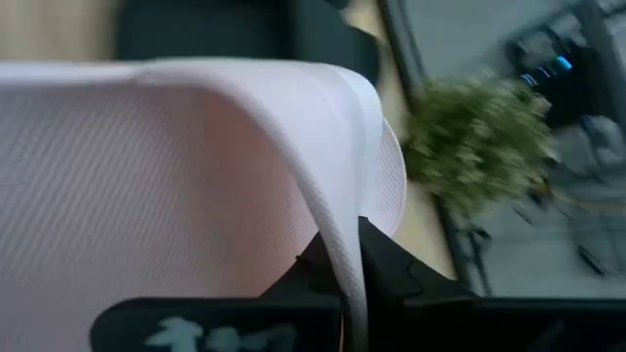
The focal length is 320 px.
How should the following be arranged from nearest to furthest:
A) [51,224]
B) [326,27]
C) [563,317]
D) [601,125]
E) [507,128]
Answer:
[563,317] < [51,224] < [326,27] < [507,128] < [601,125]

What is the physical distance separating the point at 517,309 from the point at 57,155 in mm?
136

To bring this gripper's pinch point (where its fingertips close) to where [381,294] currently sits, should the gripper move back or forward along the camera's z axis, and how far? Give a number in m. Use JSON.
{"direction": "back", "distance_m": 0.047}

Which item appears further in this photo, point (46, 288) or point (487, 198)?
point (487, 198)

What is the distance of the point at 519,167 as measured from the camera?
0.368 meters

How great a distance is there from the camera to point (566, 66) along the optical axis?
6.676 feet

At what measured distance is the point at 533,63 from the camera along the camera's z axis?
2387 millimetres

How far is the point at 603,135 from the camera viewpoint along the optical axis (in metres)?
2.075

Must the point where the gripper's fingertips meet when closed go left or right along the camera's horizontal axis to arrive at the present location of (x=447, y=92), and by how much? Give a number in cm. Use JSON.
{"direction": "right", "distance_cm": 14.7}

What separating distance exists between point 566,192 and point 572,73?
86.1 centimetres

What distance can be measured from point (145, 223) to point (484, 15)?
3051 millimetres

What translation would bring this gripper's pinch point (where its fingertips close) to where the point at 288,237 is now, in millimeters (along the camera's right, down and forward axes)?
(-23, 9, 36)

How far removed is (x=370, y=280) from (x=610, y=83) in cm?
261.0

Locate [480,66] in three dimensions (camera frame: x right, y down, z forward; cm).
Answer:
(122.3, -81.2, 230.6)

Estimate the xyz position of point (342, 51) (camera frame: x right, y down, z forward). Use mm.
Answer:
(25, -109, 274)

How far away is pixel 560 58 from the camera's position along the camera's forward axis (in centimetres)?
206.7

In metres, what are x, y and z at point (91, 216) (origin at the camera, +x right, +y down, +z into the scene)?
(-0.082, 0.014, 0.116)

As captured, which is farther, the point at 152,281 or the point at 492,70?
the point at 492,70

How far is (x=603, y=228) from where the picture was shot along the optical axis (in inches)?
88.79

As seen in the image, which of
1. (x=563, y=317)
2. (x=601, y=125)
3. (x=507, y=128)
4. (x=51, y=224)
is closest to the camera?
(x=563, y=317)

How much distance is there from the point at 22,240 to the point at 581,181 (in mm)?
2958

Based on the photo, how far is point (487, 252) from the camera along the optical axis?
1.840 m

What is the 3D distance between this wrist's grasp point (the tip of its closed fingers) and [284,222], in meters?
0.043

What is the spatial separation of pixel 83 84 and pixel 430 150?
34.1 cm

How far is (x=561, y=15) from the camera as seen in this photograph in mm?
2119

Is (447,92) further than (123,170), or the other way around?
(447,92)

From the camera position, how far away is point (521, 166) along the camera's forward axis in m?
0.368
